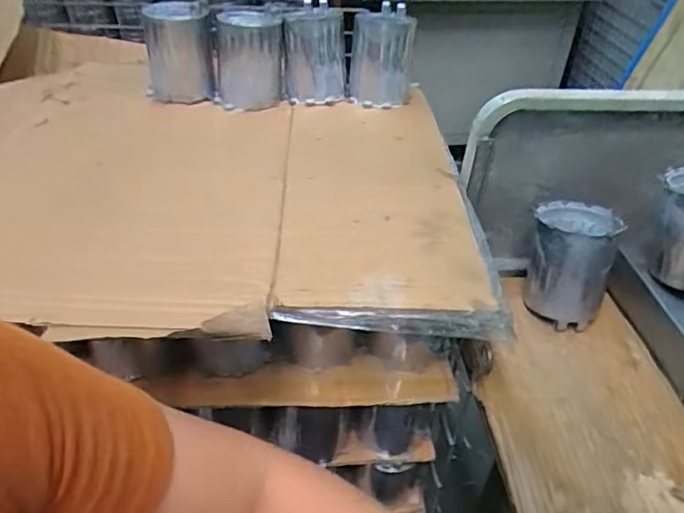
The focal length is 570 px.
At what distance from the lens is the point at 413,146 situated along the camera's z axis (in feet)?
2.385

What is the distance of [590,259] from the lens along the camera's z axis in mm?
597

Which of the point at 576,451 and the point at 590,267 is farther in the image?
the point at 590,267

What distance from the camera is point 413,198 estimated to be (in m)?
0.638

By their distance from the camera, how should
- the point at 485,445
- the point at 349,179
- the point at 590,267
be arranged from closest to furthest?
the point at 590,267 → the point at 349,179 → the point at 485,445

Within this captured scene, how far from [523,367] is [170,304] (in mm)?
372

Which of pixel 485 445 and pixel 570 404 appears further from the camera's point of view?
pixel 485 445

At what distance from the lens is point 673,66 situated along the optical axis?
1.647 m

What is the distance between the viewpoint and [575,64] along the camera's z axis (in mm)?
1955

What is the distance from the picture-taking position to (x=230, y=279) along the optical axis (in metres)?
0.517

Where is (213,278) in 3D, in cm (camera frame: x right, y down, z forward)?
(-11.6, 2.0, 51.5)

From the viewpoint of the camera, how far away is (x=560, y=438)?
544 millimetres

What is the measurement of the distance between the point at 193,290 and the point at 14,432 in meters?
0.280

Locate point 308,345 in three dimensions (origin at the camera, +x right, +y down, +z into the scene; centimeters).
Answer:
(-3.8, 9.9, 63.2)

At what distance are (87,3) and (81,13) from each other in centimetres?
5.7

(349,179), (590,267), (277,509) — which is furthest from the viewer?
(349,179)

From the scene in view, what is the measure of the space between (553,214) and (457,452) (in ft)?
2.797

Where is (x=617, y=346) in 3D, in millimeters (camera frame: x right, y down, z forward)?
(310, 102, 633)

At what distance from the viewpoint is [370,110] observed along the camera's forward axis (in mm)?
814

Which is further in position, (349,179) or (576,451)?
(349,179)

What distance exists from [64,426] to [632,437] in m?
0.507

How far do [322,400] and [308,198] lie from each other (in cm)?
22.1

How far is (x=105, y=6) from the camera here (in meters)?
1.460
